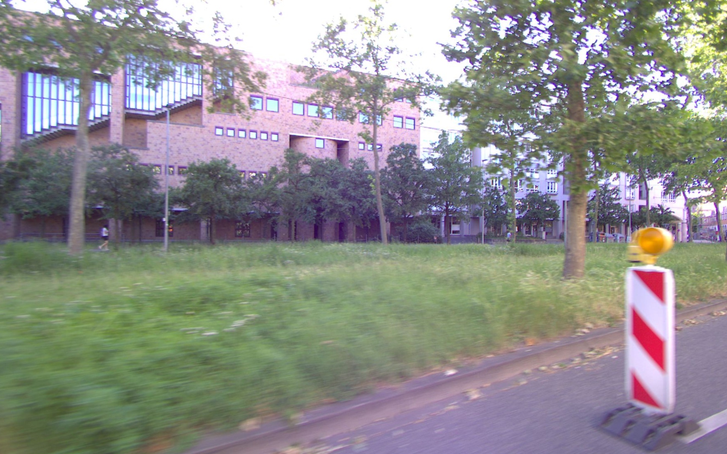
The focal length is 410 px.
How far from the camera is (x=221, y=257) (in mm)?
12842

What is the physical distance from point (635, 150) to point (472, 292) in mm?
5977

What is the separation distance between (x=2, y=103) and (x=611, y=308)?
1928 inches

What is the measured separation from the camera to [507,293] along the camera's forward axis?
581 centimetres

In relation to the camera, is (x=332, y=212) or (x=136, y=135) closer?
(x=332, y=212)

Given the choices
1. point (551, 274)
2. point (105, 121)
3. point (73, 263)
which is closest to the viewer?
point (551, 274)

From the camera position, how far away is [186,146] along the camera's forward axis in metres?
42.8

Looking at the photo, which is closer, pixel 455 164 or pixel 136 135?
pixel 455 164

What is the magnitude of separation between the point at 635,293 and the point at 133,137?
49936mm

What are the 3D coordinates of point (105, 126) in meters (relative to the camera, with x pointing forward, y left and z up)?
(43.01, 27.25, 10.23)

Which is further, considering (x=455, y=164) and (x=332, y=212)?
(x=455, y=164)

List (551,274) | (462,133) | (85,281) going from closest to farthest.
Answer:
(462,133), (551,274), (85,281)

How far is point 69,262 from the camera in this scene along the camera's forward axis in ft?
37.2

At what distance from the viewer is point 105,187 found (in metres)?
22.6

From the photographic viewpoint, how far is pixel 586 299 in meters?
6.54

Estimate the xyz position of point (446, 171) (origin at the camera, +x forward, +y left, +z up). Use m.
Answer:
(40.27, -8.21, 5.27)

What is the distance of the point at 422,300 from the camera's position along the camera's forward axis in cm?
526

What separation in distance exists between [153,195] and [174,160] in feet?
62.3

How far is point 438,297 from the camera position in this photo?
16.8 ft

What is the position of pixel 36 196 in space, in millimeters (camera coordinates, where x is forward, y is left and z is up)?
(28532, 22977, 2042)

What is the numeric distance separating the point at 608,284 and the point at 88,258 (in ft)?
42.0

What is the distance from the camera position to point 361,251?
1757cm

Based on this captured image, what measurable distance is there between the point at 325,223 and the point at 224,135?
48.5 ft
